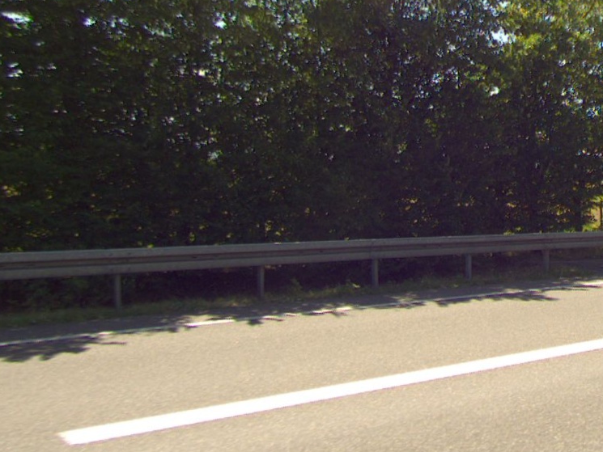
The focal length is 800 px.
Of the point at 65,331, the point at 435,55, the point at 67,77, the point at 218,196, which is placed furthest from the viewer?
the point at 435,55

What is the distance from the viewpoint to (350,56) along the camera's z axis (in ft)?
56.5

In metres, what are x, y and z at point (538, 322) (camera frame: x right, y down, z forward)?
(2.71, 1.07, 8.94)

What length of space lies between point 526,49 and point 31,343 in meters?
10.7

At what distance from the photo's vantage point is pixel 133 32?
45.5 ft

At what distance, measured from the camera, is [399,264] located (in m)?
16.3

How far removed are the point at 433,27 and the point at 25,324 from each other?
820 centimetres

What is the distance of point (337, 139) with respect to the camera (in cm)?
1467

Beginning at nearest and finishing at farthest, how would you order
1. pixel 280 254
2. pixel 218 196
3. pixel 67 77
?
pixel 280 254 → pixel 67 77 → pixel 218 196

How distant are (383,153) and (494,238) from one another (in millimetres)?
2539

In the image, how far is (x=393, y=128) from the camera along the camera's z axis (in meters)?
14.6

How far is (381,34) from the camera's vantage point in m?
16.5

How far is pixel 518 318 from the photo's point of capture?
9.23 meters

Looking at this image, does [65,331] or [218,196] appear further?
[218,196]

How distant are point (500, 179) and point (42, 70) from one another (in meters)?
9.57

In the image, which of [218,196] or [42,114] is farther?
[218,196]

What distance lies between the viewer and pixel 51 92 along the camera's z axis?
39.5 ft

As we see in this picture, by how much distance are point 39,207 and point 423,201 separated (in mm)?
7220

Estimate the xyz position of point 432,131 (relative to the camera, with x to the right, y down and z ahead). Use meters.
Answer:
(2.68, -1.87, 16.23)

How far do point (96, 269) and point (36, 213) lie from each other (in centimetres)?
204

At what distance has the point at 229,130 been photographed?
14.3m

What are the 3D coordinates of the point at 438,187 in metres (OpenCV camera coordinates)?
(2.71, -0.74, 15.71)

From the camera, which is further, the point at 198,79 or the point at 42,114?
the point at 198,79
